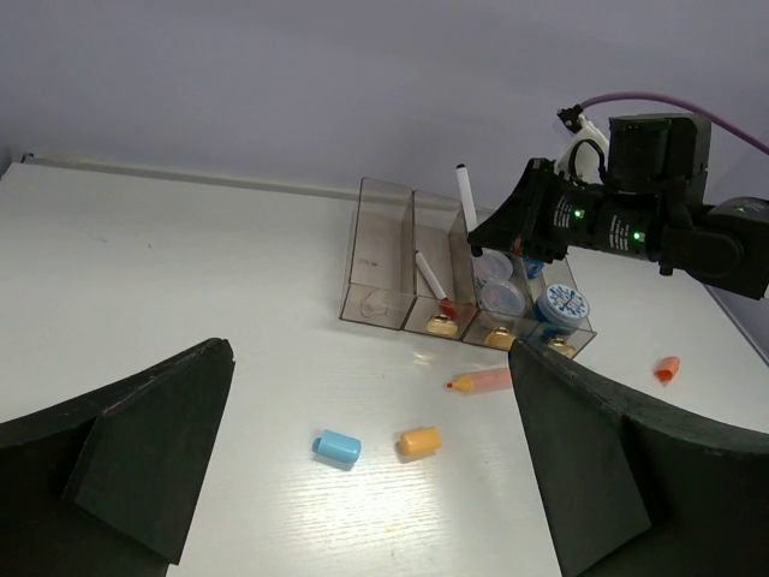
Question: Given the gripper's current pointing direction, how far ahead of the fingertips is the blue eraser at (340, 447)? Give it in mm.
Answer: approximately 88 mm

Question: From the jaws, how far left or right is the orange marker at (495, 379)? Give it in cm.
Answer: right: 13.6 cm

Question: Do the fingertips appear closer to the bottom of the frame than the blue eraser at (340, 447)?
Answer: no

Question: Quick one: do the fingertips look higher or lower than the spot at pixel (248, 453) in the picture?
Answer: higher

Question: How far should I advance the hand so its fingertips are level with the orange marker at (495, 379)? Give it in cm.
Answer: approximately 19.5 cm

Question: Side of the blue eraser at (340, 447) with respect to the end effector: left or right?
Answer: left

